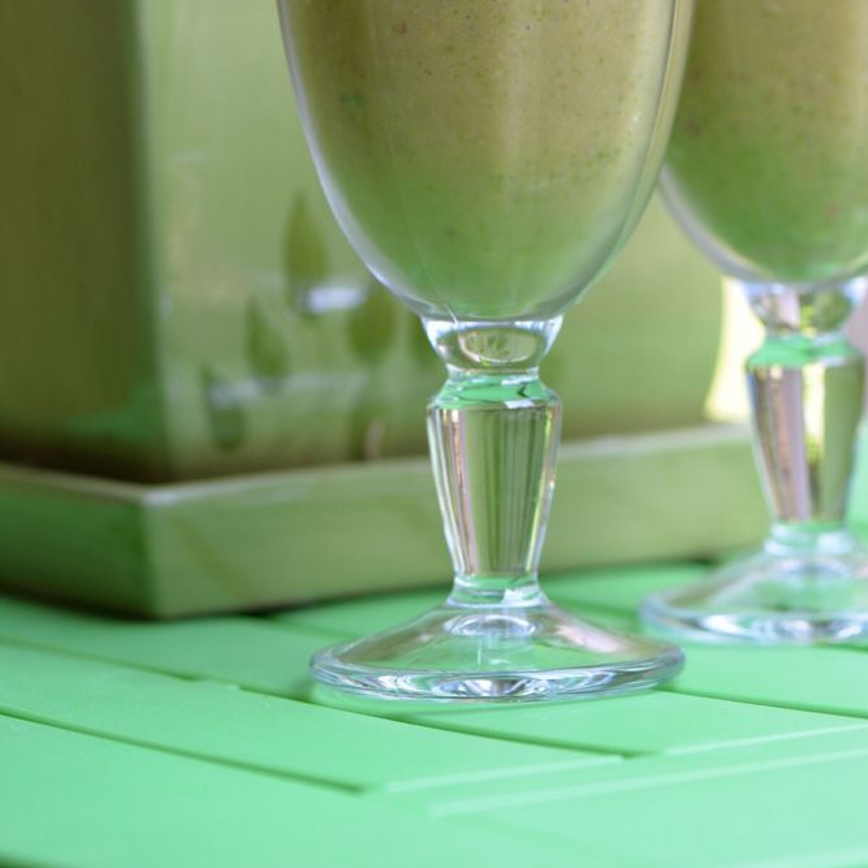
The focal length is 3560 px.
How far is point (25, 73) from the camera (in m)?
0.708
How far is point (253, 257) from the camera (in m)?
0.704
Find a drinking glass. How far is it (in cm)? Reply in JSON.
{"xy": [487, 112], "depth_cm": 61.8}
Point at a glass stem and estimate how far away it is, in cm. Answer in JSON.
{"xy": [495, 458], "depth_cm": 63.4}
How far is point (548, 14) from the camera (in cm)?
61.7
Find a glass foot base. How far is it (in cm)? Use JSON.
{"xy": [495, 656], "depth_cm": 62.9}
